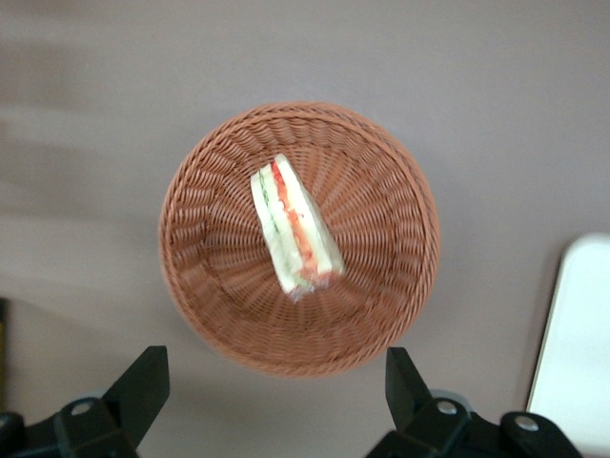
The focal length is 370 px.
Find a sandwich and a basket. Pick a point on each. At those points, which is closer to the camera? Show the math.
Sandwich: pixel (306, 257), depth ≈ 31.7 cm
Basket: pixel (367, 185), depth ≈ 41.5 cm
Comparison: 31.7 < 41.5
Closer: sandwich
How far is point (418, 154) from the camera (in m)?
0.422
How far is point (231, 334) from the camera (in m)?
0.420
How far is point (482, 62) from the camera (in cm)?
40.6
